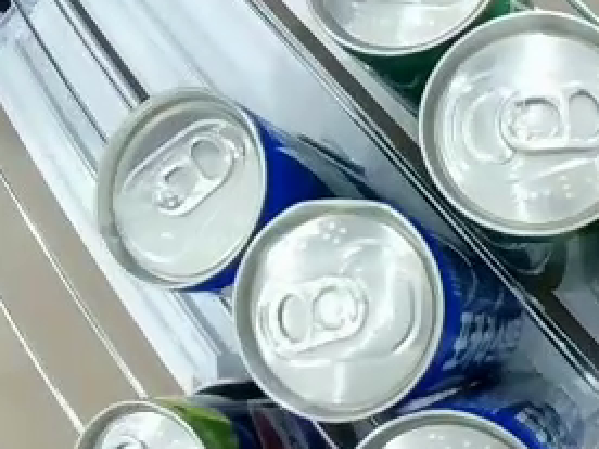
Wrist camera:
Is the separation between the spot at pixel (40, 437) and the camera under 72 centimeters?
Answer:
Yes.
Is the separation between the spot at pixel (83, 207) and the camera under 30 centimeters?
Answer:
No.
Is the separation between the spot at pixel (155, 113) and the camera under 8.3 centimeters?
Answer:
No.
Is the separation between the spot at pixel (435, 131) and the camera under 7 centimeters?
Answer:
No.
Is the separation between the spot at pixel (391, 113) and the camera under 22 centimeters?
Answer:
No.
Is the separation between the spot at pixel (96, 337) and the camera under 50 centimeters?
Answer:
Yes.
